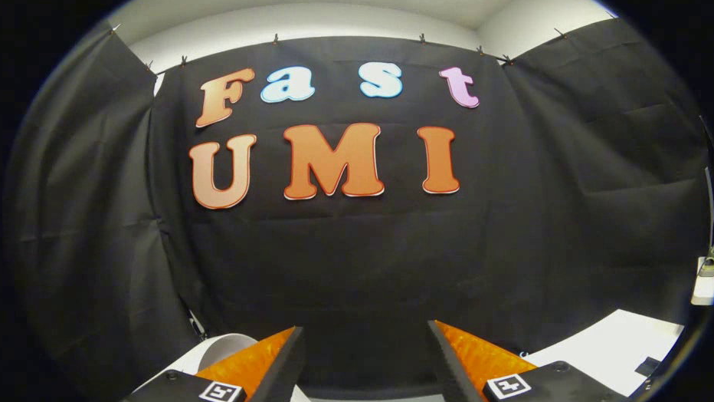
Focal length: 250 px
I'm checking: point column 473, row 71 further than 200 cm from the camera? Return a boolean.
False
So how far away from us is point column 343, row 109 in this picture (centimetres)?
About 103.4 cm
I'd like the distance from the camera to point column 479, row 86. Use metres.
About 1.195 m
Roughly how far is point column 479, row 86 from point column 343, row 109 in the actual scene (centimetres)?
About 83.5 cm
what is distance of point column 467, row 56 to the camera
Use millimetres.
About 1278 mm
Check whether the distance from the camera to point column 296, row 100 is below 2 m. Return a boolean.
True
